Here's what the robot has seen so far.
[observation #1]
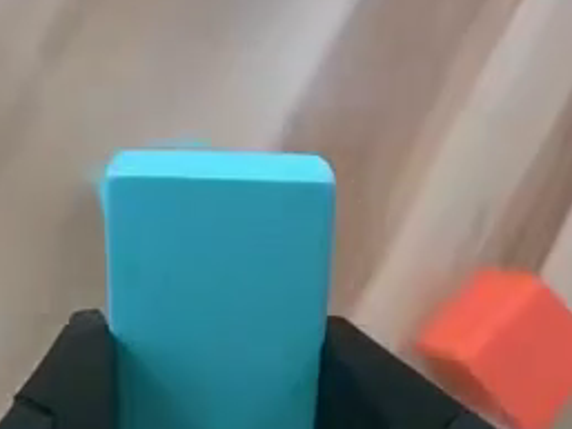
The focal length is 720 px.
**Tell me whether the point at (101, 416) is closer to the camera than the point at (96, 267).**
yes

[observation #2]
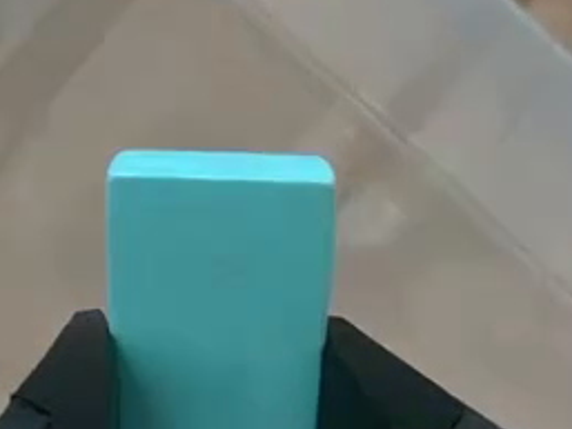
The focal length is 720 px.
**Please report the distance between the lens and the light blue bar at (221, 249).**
I'd estimate 9.1 centimetres.

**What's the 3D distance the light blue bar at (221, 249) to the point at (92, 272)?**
Estimated: 5.4 centimetres.

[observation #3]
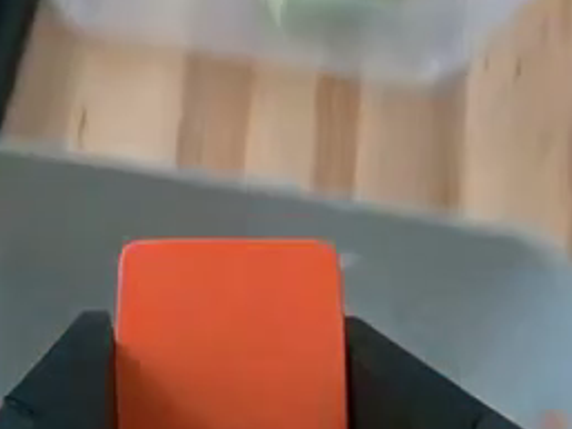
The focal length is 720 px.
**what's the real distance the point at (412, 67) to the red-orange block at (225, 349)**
It comes to 22.5 centimetres.

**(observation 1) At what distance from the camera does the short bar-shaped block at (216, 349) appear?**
9.3 centimetres, roughly.

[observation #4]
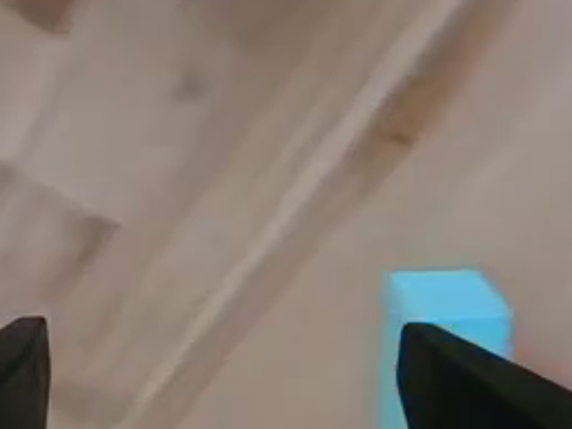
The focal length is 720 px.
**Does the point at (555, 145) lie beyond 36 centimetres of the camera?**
no

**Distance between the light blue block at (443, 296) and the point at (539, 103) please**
It comes to 6.3 centimetres.

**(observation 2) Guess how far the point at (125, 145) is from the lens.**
It's about 13.6 centimetres away.

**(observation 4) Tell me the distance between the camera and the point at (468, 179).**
Looks like 22.7 centimetres.

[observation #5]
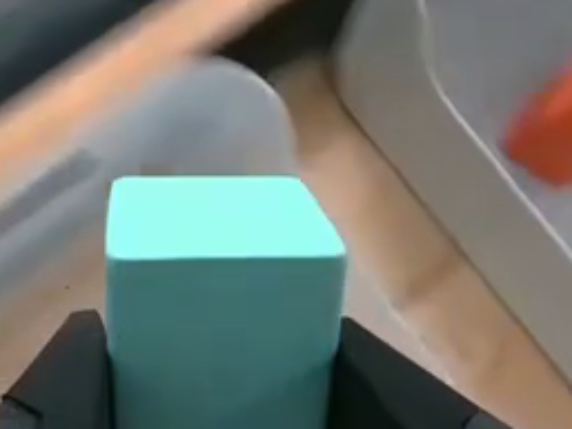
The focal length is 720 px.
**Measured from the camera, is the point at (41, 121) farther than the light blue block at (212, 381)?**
yes

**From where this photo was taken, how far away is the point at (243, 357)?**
It's about 9.0 centimetres away.

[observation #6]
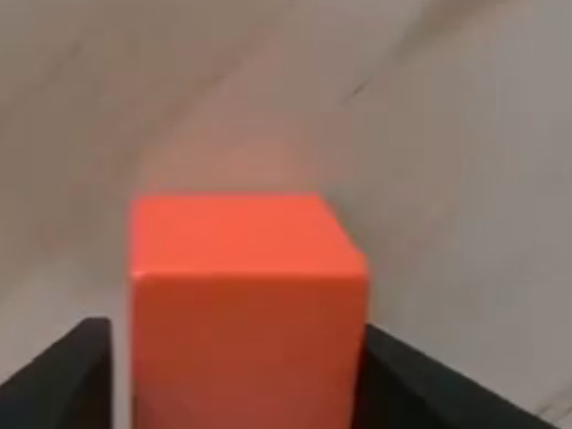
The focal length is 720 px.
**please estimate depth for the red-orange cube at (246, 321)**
Approximately 9.0 centimetres.

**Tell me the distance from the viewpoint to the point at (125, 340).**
I'd say 12.3 centimetres.

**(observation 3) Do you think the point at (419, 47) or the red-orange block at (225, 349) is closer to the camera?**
The red-orange block at (225, 349), it seems.

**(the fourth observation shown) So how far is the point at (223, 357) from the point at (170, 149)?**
Roughly 7.4 centimetres in a straight line.

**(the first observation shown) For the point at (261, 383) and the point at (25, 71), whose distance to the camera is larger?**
The point at (25, 71), by depth.

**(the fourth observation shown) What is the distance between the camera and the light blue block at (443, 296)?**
23.1 centimetres.

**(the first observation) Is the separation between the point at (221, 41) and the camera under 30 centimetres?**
yes

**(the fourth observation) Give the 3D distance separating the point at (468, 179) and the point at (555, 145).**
Close to 2.7 centimetres.

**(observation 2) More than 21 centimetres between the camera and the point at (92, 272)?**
no

